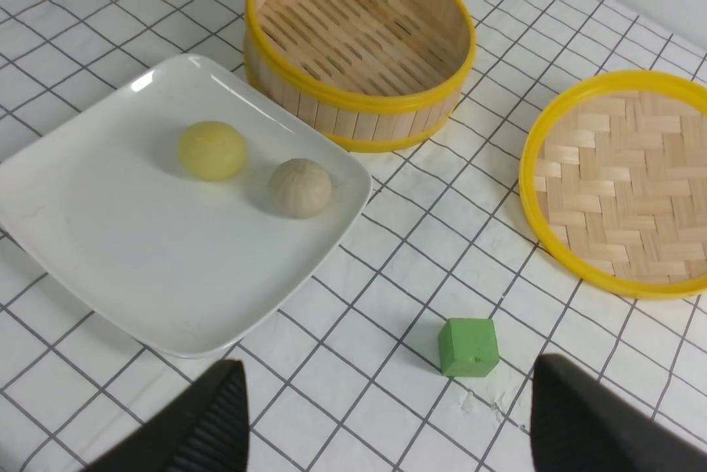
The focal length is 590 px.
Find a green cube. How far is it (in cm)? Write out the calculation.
Position in the image: (469, 351)
Endpoints: (439, 347), (497, 347)
Size in pixels = 497 - 439 = 58 px
Physical size ≈ 4.3 cm
Distance from the camera = focal length · physical size / size in pixels = 590 · 4.3 / 58 = 43.7 cm
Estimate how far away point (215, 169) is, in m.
0.479
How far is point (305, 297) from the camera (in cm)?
46.0
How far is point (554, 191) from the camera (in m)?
0.543
